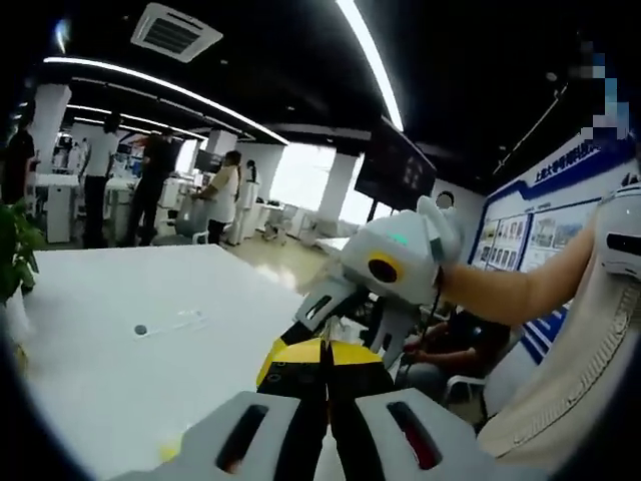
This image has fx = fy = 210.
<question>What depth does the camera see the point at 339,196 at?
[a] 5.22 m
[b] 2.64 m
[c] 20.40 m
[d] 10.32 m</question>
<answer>[a]</answer>
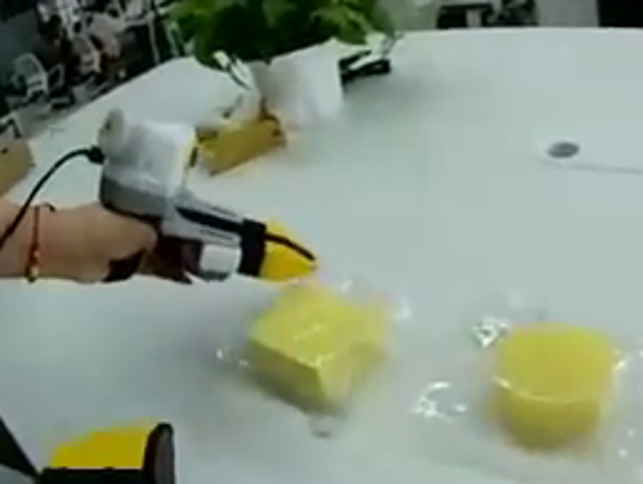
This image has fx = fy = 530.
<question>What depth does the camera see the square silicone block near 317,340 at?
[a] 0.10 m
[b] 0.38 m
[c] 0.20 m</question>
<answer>[b]</answer>
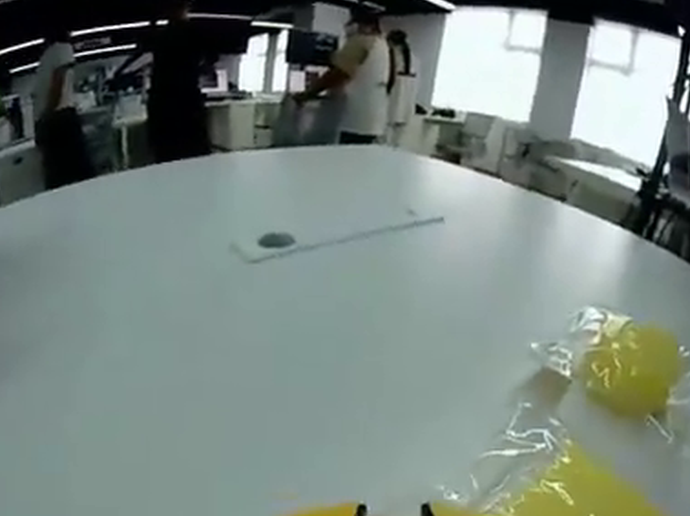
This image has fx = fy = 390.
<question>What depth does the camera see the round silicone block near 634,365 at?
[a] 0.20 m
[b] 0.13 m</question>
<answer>[a]</answer>
